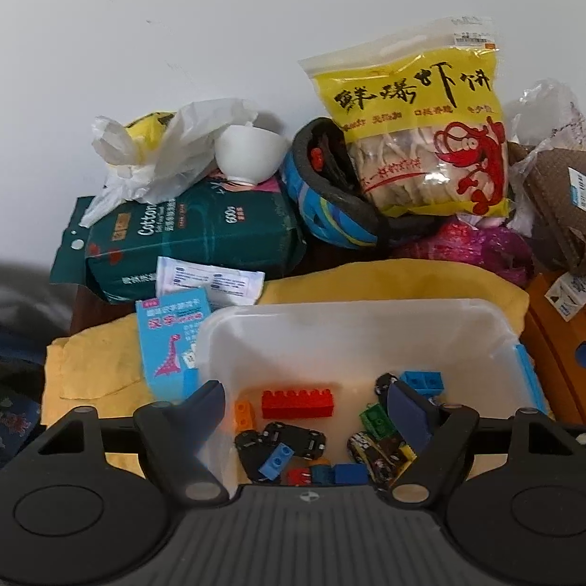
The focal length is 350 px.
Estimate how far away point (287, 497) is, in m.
0.060
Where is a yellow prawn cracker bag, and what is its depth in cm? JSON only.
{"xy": [419, 129], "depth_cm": 39.4}
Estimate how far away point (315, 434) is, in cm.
33.8
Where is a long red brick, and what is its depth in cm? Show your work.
Position in the image: (298, 402)
Endpoints: (261, 405), (334, 402)
Size in the image = √((334 − 261)² + (405 − 402)²) = 73 px
Physical size ≈ 7.6 cm
Distance from the camera = focal length × physical size / size in the image = 350 × 7.6 / 73 = 36.4 cm
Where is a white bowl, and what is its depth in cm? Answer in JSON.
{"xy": [249, 154], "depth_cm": 40.3}
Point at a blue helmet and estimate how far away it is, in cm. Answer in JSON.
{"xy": [334, 199], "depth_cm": 40.1}
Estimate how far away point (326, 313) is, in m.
0.281
